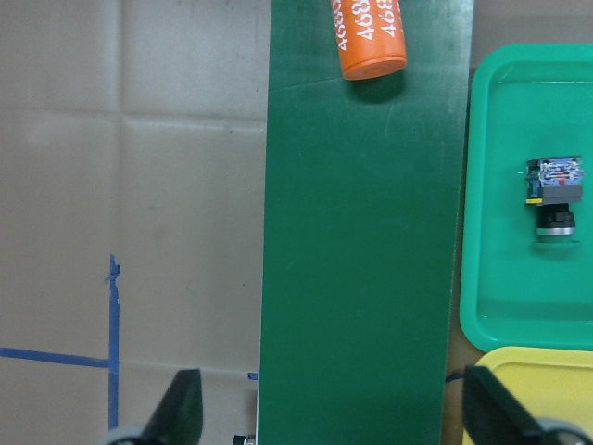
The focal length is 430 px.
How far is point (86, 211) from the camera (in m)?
0.42
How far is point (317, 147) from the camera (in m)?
0.33
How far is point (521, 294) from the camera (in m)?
0.39
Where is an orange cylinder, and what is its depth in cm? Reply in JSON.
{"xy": [369, 31], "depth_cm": 28.2}
